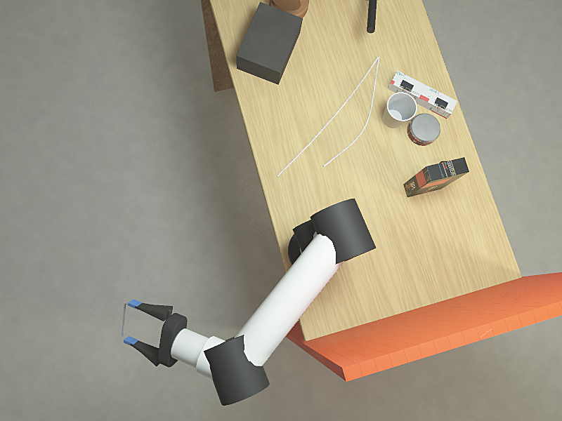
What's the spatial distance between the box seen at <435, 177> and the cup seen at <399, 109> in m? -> 0.29
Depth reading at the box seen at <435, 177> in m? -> 1.17
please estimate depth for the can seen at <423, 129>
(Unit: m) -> 1.35
